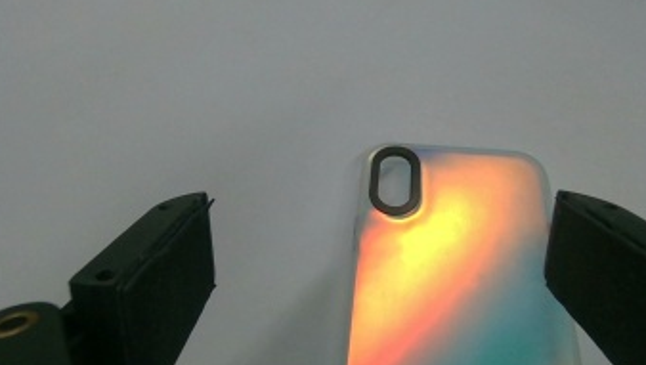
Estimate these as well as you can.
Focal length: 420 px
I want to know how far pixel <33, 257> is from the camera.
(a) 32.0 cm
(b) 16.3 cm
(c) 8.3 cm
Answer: b
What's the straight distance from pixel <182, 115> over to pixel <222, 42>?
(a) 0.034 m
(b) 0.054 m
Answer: b
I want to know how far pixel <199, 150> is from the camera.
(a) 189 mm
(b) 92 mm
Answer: a
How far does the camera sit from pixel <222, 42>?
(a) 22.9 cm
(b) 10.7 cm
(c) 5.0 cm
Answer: a
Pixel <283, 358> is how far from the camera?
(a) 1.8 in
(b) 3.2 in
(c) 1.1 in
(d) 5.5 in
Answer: d
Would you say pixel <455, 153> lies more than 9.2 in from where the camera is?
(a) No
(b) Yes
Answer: a
